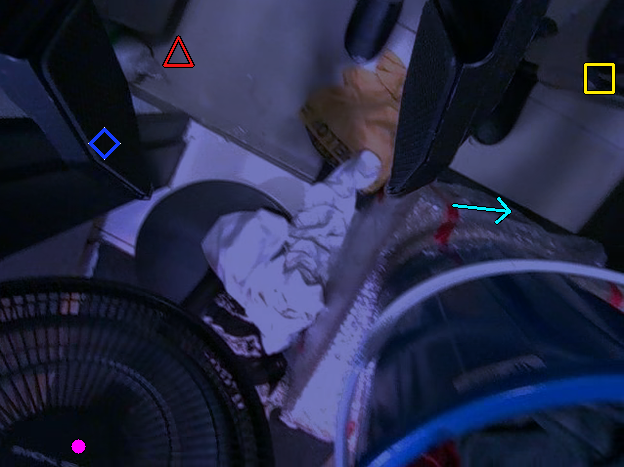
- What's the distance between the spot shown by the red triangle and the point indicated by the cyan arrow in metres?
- 0.587 meters
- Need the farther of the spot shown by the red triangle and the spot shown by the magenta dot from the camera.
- the spot shown by the red triangle
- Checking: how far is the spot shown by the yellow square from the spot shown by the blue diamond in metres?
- 0.422 meters
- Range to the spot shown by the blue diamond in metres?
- 0.088 meters
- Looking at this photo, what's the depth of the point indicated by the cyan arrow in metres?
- 0.528 meters
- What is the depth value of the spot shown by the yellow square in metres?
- 0.355 meters
